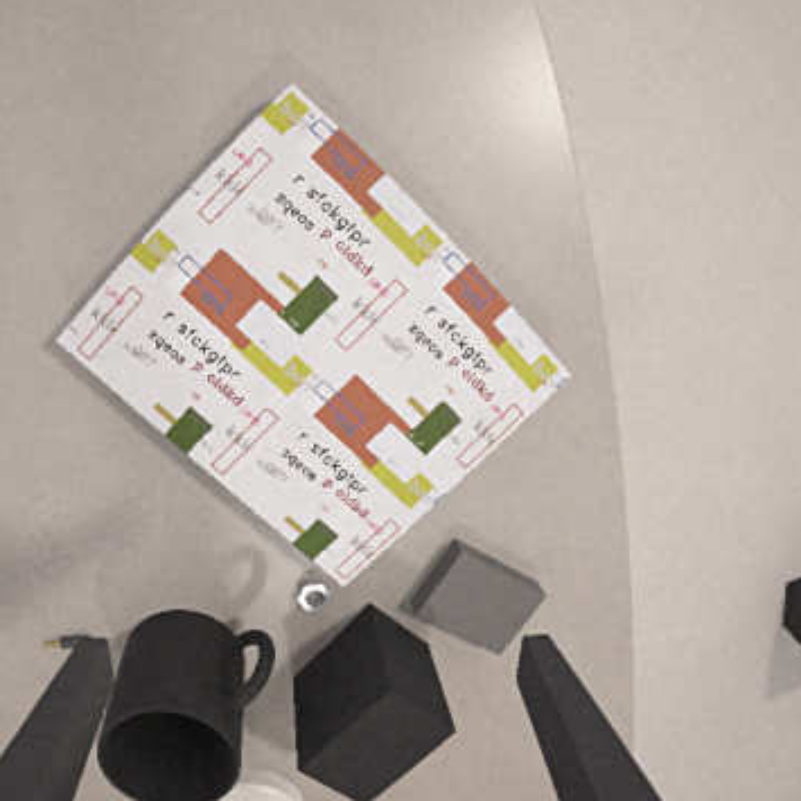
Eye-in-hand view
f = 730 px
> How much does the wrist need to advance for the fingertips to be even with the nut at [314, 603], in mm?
266
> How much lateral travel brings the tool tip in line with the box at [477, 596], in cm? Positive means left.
-10.5
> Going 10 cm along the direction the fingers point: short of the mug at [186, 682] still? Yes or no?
Yes
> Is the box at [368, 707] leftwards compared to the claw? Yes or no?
No
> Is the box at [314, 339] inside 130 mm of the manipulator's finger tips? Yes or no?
No
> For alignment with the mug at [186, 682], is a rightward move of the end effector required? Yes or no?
No
